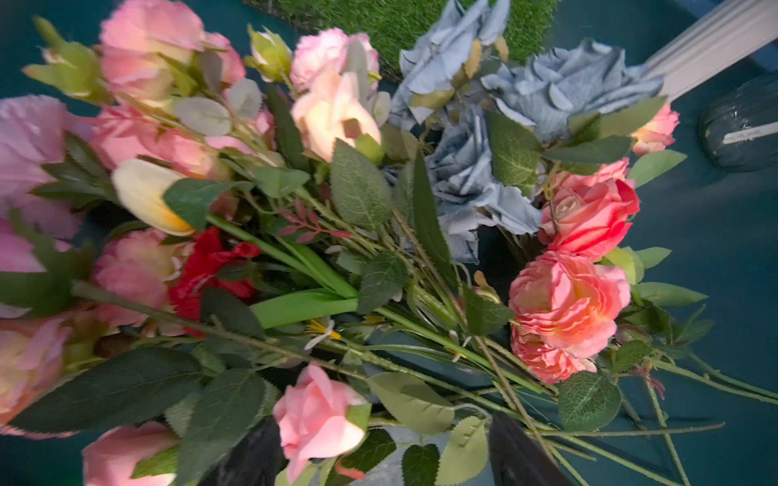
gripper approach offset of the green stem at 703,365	16.6 centimeters
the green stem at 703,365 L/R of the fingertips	right
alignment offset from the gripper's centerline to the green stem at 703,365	36.6 centimeters right, 14.7 centimeters down
